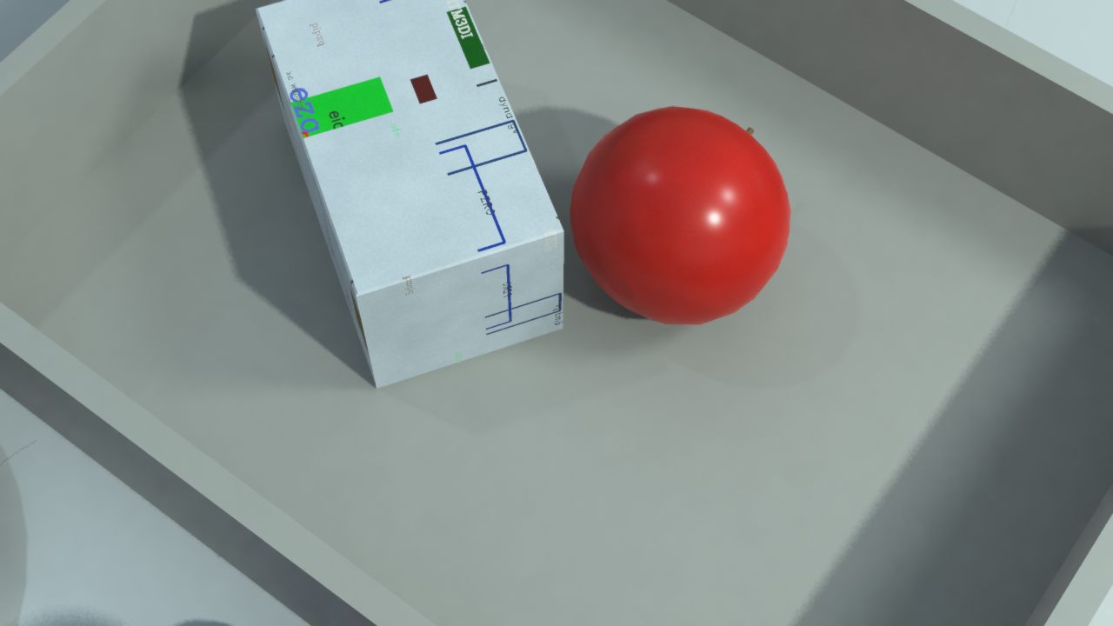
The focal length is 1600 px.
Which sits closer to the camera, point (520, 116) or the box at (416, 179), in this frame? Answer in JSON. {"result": "box at (416, 179)"}
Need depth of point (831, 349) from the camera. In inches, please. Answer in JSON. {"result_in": 23.1}
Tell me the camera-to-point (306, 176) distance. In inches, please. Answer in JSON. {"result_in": 23.4}
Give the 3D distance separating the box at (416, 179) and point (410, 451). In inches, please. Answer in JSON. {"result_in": 3.9}
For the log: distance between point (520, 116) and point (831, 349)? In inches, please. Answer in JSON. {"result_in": 6.1}
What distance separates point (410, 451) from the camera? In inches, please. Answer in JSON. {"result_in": 22.3}
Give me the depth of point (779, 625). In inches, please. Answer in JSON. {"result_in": 21.2}
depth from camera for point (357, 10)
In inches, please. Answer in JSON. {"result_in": 22.4}
